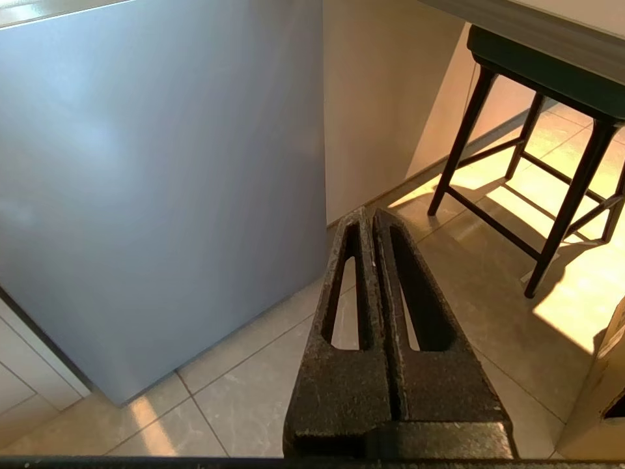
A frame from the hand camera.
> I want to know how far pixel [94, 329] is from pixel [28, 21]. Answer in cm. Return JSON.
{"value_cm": 51.0}
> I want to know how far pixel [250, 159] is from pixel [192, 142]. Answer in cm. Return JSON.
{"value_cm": 12.5}
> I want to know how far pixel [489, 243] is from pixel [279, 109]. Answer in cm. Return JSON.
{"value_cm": 82.0}
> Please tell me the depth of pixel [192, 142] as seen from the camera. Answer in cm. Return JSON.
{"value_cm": 68.7}
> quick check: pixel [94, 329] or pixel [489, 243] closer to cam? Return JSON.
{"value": "pixel [94, 329]"}
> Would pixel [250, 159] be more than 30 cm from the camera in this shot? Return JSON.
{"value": true}
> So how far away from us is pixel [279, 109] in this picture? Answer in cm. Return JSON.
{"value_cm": 76.2}
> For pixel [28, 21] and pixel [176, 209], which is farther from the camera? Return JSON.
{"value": "pixel [176, 209]"}
